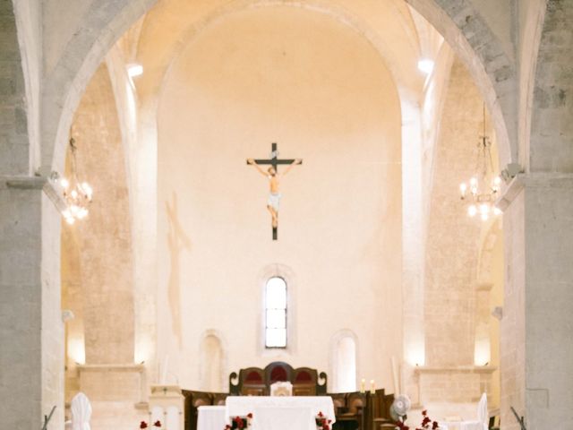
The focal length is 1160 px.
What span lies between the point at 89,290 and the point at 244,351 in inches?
163

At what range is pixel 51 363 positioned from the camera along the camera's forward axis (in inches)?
484

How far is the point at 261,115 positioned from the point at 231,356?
4.75 m

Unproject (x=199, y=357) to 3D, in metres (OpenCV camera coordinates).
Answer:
(-1.67, 2.73, 22.12)

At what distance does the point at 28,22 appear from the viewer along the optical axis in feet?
39.8

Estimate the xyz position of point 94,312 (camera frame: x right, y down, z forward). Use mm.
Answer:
(-3255, 1646, 19625)

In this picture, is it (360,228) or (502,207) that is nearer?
(502,207)

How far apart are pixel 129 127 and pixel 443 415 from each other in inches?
283

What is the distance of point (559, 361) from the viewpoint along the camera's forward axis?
38.2ft

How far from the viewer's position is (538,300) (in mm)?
11758

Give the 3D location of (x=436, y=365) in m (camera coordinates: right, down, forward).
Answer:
(2.59, 2.60, 19.98)

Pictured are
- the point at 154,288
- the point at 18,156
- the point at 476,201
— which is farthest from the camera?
the point at 154,288

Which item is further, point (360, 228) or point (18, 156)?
point (360, 228)

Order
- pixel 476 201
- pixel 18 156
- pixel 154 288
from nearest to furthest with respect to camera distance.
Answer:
1. pixel 18 156
2. pixel 476 201
3. pixel 154 288

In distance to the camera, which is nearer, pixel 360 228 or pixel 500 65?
pixel 500 65

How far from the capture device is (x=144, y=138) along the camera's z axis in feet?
66.8

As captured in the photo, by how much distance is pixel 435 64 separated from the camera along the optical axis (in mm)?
19156

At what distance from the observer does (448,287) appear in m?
20.1

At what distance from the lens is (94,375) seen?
1970cm

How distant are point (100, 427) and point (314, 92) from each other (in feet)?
25.5

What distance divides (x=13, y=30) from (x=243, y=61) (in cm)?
1119

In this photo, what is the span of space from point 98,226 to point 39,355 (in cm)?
780

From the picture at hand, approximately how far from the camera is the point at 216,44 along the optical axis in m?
22.0
